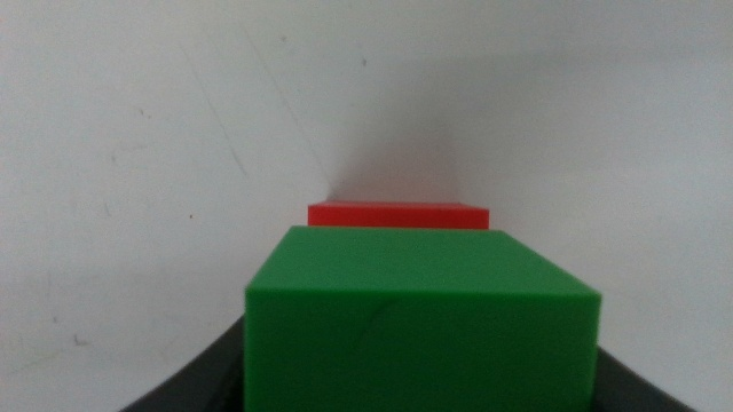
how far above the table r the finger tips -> 6.7 cm
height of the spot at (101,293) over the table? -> 0.0 cm
